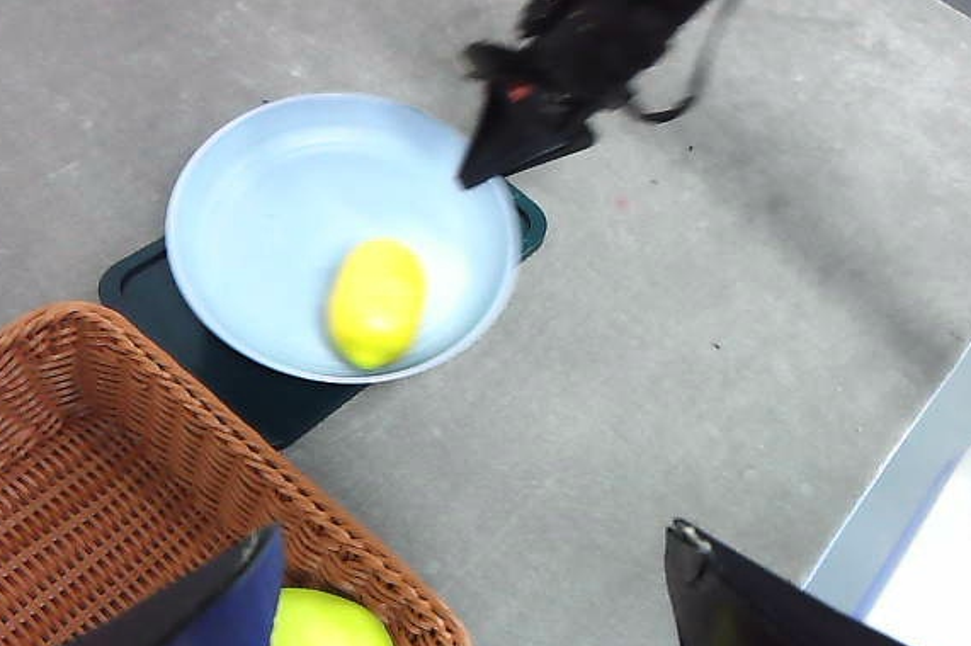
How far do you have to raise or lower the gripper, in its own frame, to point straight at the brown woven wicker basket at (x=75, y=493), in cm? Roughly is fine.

down by 12 cm

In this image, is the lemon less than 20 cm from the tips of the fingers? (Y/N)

N

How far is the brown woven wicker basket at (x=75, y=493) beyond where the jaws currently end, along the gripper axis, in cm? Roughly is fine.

about 25 cm

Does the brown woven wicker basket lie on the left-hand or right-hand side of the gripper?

left

